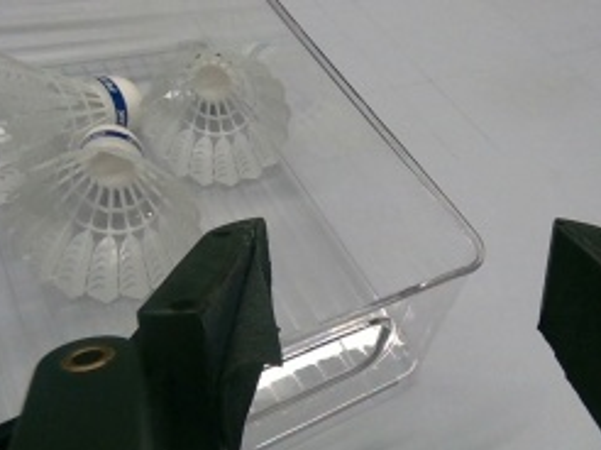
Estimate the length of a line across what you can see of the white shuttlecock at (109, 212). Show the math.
Real size ≈ 6.6 cm
Endpoints: (44, 281), (155, 164)
Apparent size = √((155 − 44)² + (281 − 164)²) = 161 px
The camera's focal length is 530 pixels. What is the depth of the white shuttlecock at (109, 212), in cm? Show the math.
Depth = focal length × real size / apparent size = 530 × 6.6 / 161 = 21.7 cm
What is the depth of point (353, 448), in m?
0.194
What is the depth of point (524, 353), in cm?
23.5
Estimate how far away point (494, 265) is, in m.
0.263
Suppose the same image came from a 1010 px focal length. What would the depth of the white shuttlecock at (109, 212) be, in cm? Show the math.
Depth = focal length × real size / apparent size = 1010 × 6.6 / 161 = 41.4 cm
